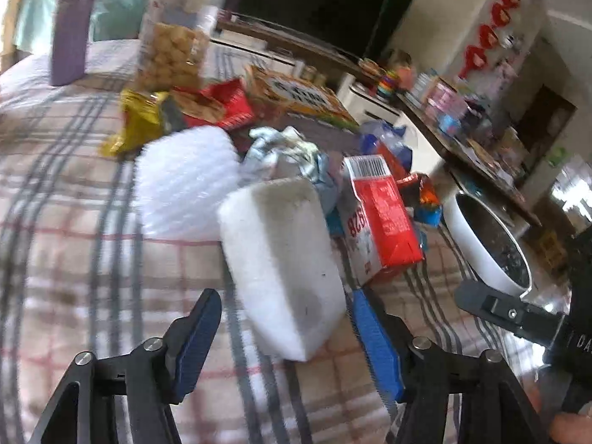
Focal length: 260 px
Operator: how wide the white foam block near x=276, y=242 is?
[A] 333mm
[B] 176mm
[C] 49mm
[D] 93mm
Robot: [C] 49mm
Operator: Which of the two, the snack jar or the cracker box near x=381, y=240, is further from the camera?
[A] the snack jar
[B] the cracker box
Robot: [A] the snack jar
